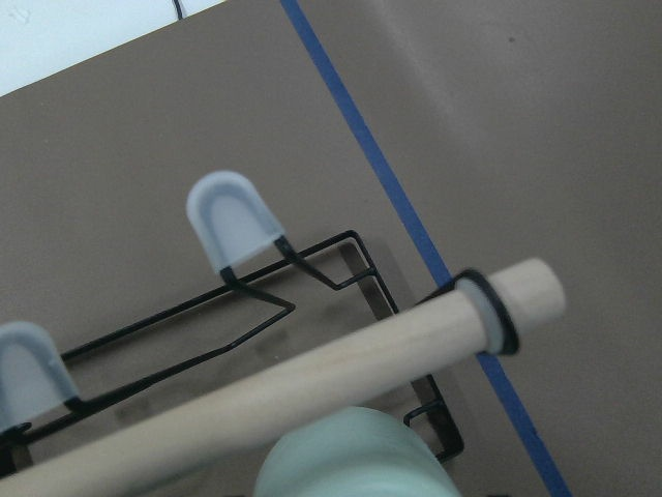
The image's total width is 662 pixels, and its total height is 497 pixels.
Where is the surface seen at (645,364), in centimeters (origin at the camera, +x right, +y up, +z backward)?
(17.9, -6.5, -27.2)

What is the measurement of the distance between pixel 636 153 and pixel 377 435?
266mm

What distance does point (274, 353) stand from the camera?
27.9cm

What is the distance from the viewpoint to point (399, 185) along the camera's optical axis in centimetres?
30.2

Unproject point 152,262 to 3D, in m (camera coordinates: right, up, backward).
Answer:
(-0.110, -0.007, -0.295)

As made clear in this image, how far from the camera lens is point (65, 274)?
295mm

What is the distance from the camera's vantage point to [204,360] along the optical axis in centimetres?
28.0

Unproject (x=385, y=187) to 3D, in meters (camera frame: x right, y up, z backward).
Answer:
(0.034, 0.039, -0.302)

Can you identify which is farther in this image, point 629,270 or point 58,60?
point 58,60

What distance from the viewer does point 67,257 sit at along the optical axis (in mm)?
298

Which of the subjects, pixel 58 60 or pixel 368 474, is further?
pixel 58 60

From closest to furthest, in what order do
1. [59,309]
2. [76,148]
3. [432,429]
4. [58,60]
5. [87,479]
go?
[87,479]
[432,429]
[59,309]
[76,148]
[58,60]

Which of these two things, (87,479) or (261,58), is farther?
(261,58)

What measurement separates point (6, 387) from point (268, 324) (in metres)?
0.170

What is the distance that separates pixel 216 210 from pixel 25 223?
23.9cm

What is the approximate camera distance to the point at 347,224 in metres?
0.297

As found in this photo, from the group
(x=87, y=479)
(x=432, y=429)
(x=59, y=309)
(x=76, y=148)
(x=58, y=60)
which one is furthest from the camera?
(x=58, y=60)

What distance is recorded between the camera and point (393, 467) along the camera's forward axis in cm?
12.0

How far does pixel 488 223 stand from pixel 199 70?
0.706ft

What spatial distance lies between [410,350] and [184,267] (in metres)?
0.221

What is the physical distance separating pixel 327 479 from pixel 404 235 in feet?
0.639

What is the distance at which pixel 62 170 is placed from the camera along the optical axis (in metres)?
0.311

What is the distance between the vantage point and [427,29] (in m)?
0.326
